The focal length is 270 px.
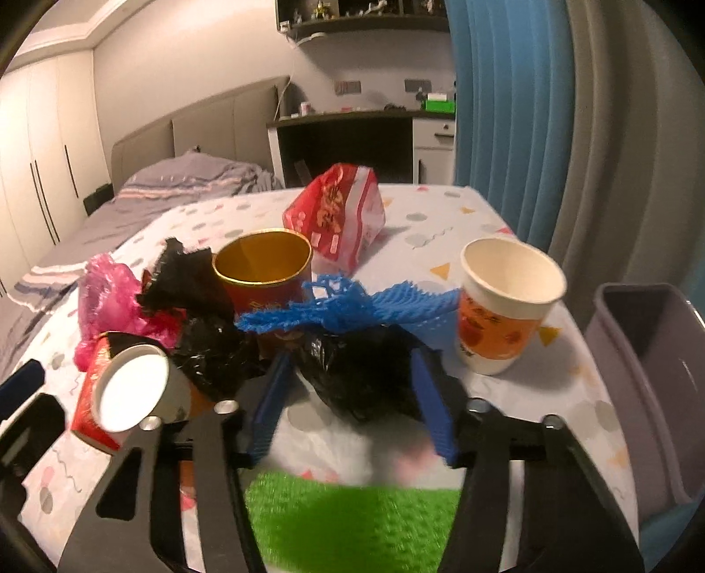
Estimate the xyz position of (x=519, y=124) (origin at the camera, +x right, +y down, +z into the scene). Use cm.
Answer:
(39.2, -38.3, 46.5)

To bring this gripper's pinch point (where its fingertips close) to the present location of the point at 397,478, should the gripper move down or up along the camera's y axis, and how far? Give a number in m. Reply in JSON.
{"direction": "down", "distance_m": 0.070}

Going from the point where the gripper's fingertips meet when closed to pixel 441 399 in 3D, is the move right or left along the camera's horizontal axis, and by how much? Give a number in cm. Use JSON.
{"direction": "right", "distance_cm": 2.7}

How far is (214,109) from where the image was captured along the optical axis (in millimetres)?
1320

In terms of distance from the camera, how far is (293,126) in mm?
1253

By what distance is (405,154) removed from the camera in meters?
1.218

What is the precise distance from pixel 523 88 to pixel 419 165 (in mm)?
812

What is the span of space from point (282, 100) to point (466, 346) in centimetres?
171.5

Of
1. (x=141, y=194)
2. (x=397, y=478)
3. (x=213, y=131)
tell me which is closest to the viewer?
(x=397, y=478)

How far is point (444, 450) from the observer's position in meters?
0.068

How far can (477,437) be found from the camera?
64mm

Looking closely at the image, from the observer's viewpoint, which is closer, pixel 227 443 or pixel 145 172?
pixel 227 443

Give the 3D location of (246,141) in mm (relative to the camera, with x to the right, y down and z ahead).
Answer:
(-634, -874, 1384)

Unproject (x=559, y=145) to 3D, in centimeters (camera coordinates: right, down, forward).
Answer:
(36.5, -24.9, 32.6)

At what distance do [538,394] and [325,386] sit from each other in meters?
0.151

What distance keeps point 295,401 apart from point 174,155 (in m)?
2.050

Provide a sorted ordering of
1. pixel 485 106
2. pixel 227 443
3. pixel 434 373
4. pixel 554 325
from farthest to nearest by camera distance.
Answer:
pixel 485 106 > pixel 554 325 > pixel 434 373 > pixel 227 443

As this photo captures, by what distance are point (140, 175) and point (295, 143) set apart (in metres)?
1.089

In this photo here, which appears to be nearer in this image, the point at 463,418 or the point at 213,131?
the point at 463,418

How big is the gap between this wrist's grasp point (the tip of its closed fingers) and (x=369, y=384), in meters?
0.013

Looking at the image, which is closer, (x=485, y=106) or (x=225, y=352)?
(x=225, y=352)

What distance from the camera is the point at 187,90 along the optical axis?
1.355 m

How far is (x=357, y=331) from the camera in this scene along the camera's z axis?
0.119 meters

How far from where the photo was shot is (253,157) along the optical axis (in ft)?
4.643

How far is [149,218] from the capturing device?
0.979m

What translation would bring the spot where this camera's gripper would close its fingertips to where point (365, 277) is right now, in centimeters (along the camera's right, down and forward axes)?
(1.2, -4.6, 15.0)

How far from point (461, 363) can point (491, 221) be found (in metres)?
0.289
